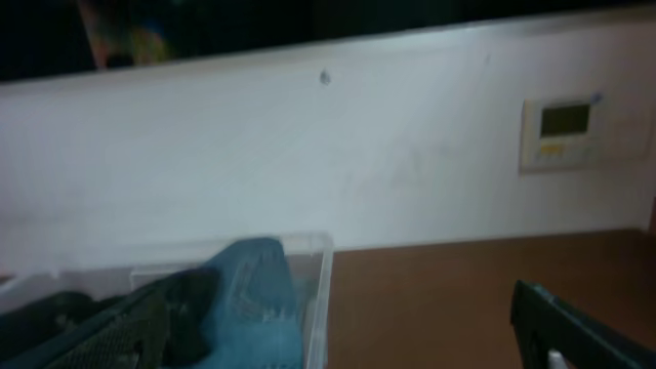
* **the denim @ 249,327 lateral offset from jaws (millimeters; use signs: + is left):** 64
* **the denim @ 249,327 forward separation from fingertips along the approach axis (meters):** 0.13
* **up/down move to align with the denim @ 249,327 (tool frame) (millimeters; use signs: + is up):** -154
